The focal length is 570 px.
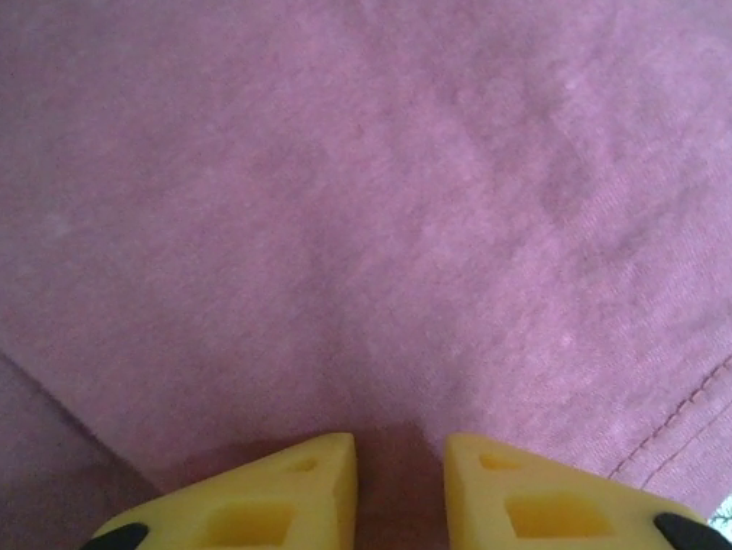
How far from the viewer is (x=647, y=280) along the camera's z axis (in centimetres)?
10.8

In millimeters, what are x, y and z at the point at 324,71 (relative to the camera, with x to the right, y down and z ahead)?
(-7, -33, 91)

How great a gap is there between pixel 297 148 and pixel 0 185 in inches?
1.67

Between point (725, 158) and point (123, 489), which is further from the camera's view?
point (725, 158)

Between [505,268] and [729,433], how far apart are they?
63 mm

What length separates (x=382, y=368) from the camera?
0.318ft

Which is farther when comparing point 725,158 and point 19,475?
point 725,158

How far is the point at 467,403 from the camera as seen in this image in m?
0.101

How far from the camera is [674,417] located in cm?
11.2

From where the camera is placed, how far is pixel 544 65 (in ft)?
0.330

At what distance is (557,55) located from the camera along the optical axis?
0.331 ft

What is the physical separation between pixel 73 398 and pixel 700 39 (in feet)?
0.432

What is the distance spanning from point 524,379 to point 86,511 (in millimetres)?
74

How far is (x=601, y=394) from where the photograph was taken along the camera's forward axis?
0.351 ft

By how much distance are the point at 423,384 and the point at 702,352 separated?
2.36 inches

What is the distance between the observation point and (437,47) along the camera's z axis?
0.095m

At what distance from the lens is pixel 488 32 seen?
0.097 metres

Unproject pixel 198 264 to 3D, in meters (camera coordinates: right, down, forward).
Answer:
(-0.026, -0.002, 0.089)

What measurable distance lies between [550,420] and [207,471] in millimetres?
61

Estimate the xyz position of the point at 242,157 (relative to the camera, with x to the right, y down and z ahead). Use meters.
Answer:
(-0.020, -0.019, 0.089)
